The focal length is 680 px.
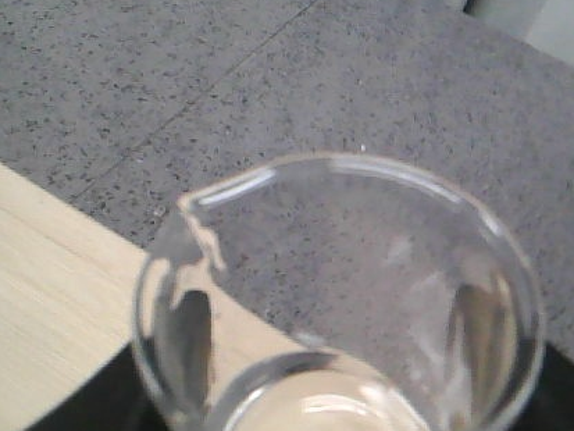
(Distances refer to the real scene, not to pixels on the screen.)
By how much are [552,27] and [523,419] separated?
469mm

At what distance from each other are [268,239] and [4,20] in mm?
317

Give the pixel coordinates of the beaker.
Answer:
(339,335)

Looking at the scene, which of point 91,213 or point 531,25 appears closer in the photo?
point 91,213

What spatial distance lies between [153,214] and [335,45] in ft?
0.59

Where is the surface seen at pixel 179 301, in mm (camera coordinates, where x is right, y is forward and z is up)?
(-16, 105, -13)

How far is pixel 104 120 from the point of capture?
34.4 centimetres

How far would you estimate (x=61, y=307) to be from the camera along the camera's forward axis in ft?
0.84

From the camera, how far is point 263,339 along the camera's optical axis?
137 mm

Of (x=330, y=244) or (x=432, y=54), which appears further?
(x=432, y=54)

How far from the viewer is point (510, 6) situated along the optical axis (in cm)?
49.2

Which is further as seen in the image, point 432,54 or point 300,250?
point 432,54

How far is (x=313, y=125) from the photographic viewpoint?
0.37 meters

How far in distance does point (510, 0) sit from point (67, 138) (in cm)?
33.8

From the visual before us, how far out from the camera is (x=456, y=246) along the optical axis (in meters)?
0.11

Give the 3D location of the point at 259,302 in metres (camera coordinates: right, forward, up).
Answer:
(-0.005, 0.125, -0.015)

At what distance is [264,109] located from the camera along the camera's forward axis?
37.4 centimetres

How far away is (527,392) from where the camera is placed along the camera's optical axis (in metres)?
0.08
